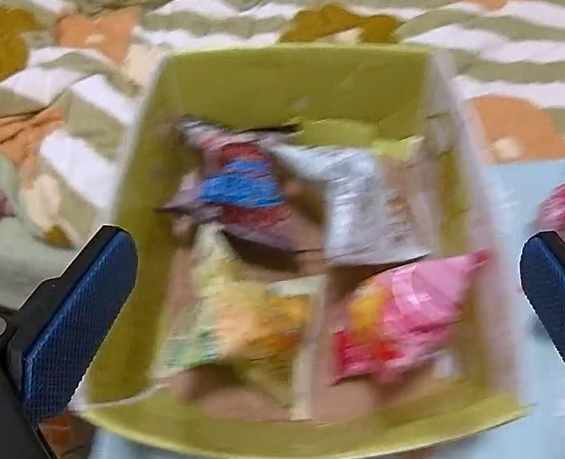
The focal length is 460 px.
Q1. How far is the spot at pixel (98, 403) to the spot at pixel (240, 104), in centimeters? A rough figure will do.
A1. 29

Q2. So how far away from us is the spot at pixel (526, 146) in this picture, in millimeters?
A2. 665

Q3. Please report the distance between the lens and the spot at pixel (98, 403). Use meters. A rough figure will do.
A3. 0.25

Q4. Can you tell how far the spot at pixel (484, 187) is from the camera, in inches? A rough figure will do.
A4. 11

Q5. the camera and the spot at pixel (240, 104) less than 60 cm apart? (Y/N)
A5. Y

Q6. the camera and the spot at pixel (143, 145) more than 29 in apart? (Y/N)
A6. N

